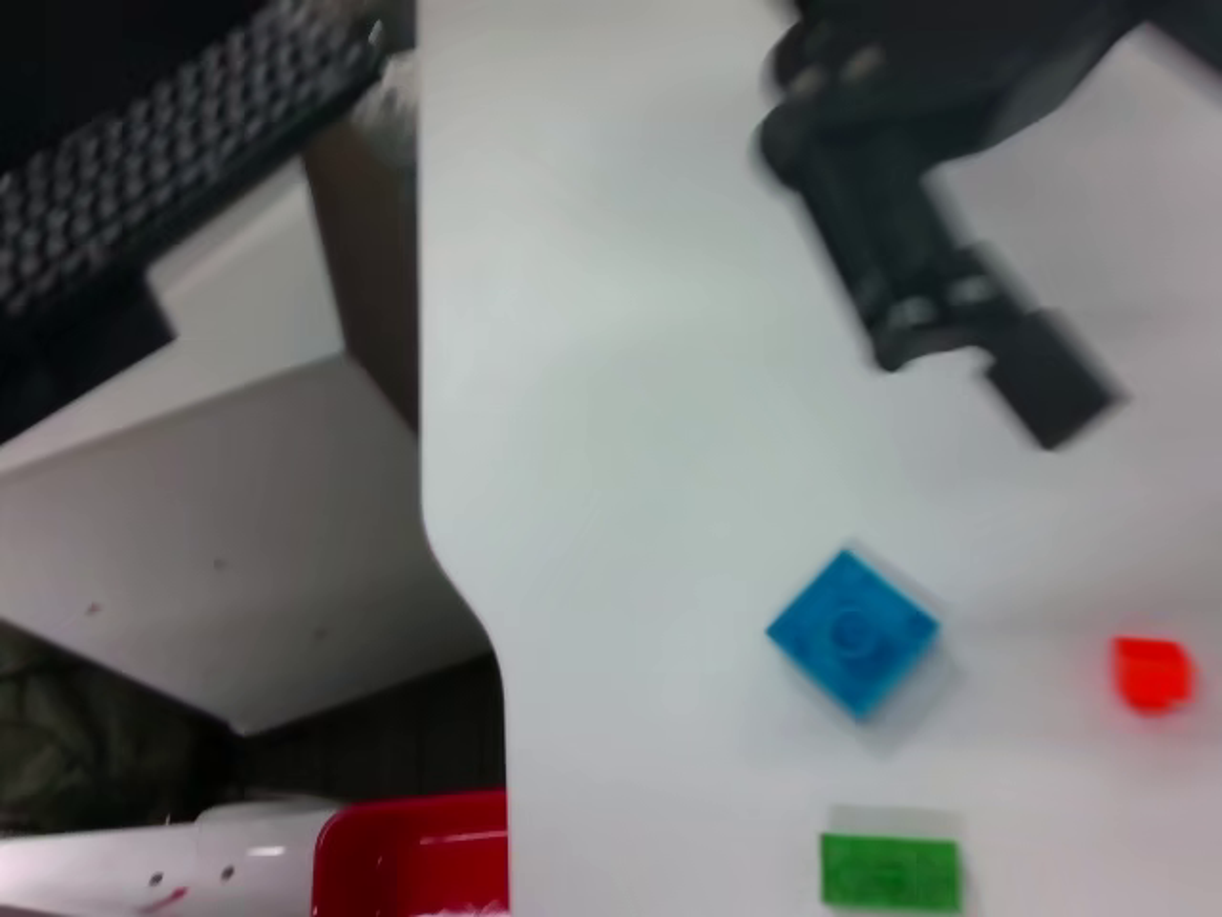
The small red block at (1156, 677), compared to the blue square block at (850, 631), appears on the right side in the image.
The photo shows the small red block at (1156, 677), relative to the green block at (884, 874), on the right.
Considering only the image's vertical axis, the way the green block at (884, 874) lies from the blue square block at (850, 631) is down.
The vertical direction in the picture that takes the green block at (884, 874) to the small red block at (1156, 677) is up.
